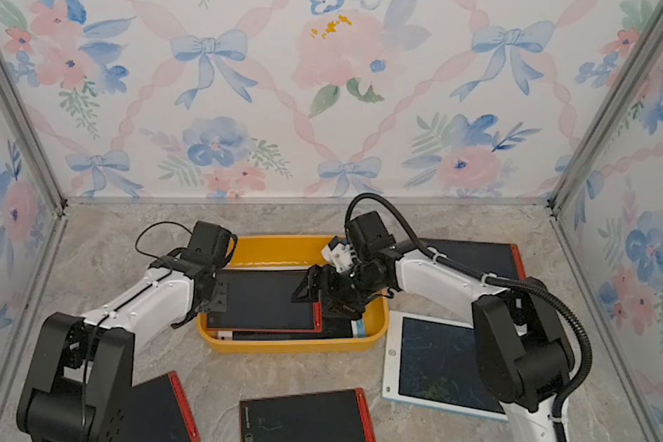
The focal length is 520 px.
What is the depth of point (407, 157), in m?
1.18
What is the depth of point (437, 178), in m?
1.22
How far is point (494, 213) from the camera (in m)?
1.21
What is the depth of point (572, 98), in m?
1.06
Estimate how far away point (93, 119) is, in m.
1.09
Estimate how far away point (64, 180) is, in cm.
121.7
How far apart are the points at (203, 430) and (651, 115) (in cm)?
99.2
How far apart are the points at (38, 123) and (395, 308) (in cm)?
83.0
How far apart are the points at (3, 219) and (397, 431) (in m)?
0.85
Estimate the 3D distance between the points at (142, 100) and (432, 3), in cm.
57.7
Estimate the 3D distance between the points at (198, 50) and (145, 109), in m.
0.18
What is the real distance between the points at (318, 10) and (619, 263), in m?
0.78
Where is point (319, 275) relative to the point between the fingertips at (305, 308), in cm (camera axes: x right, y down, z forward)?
2.2, -6.7, -6.1
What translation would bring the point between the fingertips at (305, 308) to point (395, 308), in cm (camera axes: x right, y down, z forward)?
18.3, 0.3, 4.2
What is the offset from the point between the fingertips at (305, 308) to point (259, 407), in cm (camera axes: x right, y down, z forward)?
-8.5, 16.6, -8.3
